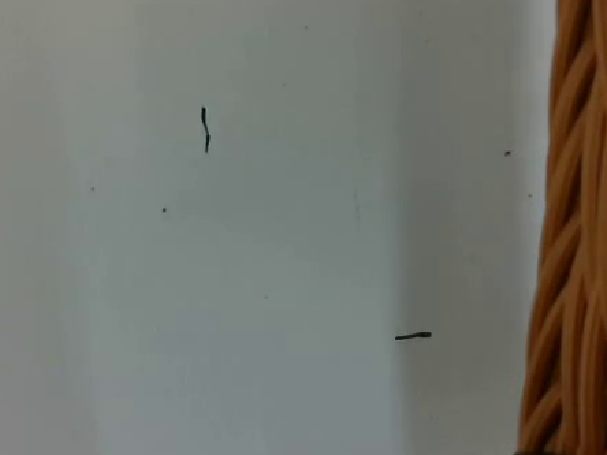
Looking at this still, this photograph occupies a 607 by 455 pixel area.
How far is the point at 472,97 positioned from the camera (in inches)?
11.40

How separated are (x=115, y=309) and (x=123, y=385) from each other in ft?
0.077

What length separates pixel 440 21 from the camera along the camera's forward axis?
28.1 centimetres

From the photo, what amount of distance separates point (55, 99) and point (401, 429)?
6.10 inches

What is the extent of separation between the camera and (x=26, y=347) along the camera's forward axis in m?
0.235

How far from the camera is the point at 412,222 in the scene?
0.281 m

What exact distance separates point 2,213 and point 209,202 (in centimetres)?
6.0

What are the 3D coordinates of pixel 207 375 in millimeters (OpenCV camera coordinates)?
(-30, 46, 256)

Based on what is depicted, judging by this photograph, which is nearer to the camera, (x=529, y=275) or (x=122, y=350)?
(x=122, y=350)

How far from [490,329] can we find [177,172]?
124mm

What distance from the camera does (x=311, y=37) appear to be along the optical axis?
0.262 metres

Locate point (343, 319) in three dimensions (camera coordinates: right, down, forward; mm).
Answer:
(13, 30, 273)

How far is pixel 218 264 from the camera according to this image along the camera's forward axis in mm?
255

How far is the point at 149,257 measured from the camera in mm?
247

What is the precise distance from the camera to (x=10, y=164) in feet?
0.759

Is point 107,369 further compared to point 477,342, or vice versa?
point 477,342

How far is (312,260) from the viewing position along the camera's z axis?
26.7cm

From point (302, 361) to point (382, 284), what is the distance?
3.7 cm

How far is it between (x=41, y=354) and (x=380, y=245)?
112 millimetres

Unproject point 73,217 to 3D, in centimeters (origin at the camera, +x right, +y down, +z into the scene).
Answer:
(-6.6, -0.3, 23.8)

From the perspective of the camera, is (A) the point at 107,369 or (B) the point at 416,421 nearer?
(A) the point at 107,369
